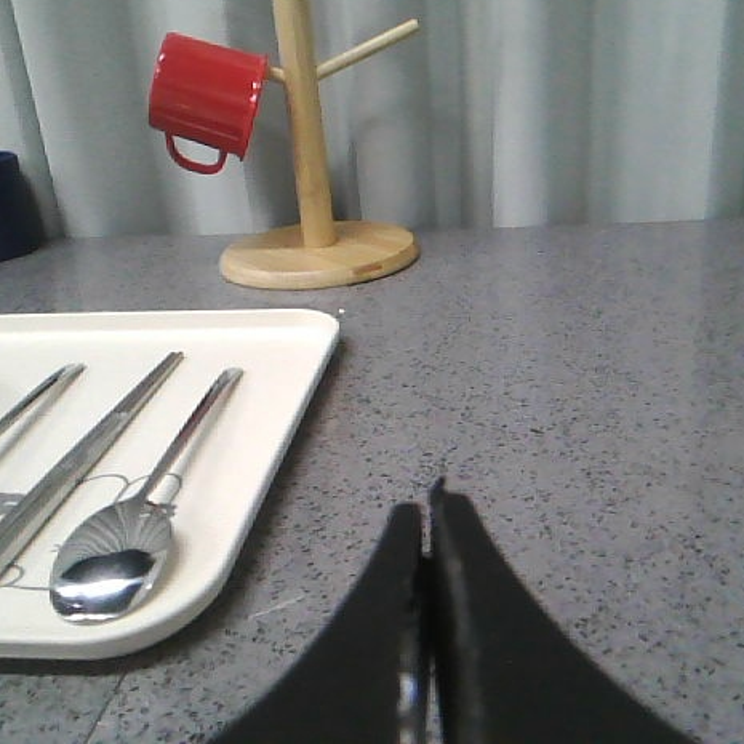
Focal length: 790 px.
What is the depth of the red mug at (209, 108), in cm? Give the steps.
True size: about 6.7 cm
Endpoints: (150, 93), (253, 120)
Size in the image = sqrt((253 - 150)^2 + (120 - 93)^2) = 106 px
Distance = focal length * true size / size in the image = 790 * 6.7 / 106 = 49.9 cm
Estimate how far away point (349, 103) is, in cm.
63.5
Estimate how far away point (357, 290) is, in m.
0.533
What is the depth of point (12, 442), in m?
0.357
